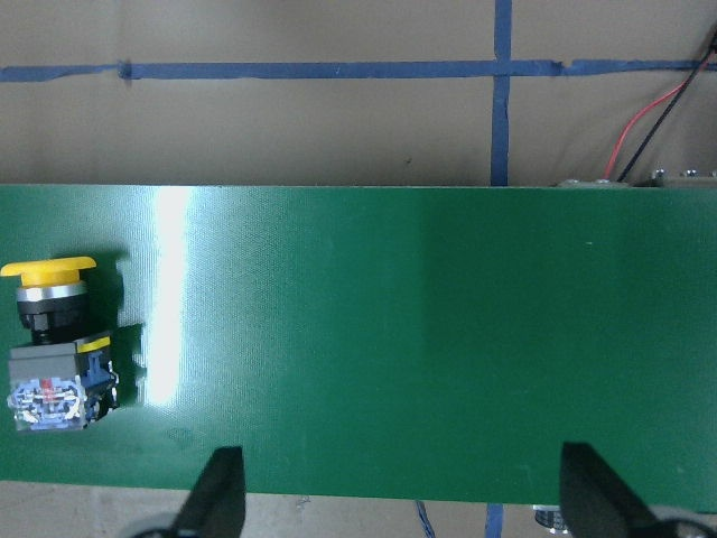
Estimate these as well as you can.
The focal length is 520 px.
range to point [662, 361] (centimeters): 24.3
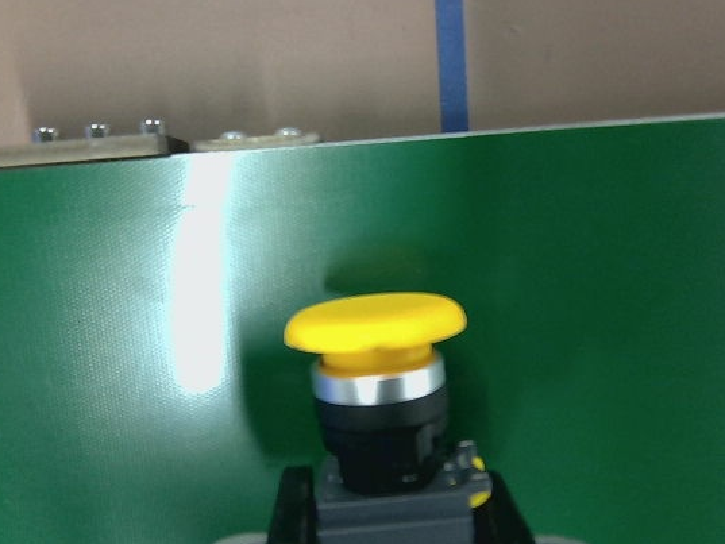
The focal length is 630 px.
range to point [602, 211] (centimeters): 16.6
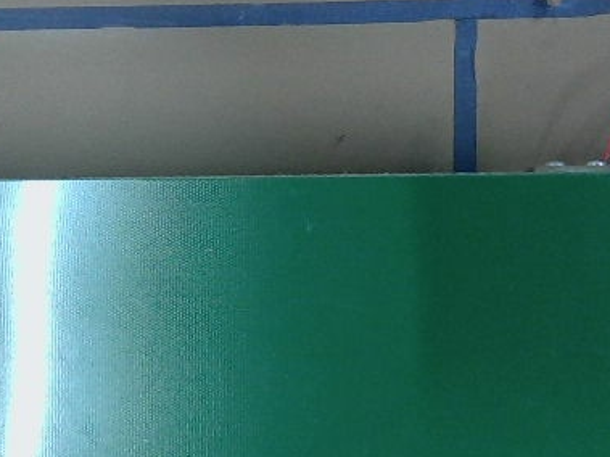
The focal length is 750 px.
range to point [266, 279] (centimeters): 26.5
